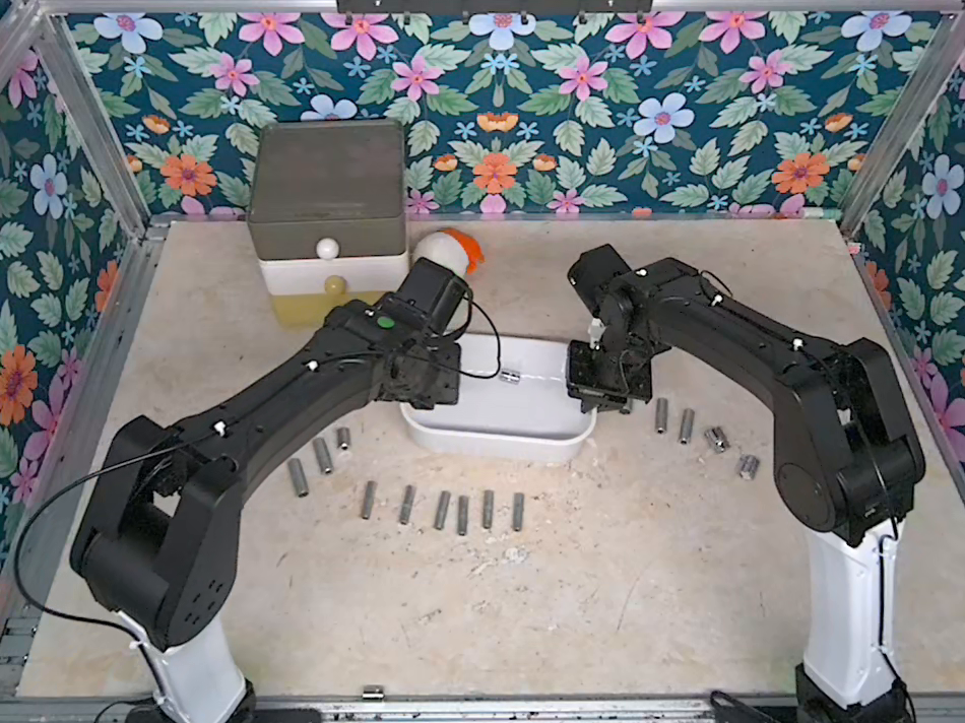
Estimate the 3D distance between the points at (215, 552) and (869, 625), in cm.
52.0
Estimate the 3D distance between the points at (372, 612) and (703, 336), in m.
0.49
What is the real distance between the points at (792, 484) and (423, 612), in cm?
45.3
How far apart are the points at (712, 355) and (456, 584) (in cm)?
41.8
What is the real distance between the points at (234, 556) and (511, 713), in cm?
44.3
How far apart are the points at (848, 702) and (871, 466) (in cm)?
23.5
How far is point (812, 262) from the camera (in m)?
1.18
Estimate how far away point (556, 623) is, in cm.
83.3
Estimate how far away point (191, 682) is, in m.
0.56
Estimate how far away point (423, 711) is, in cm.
78.0
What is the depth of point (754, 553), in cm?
88.7
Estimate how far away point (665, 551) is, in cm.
88.8
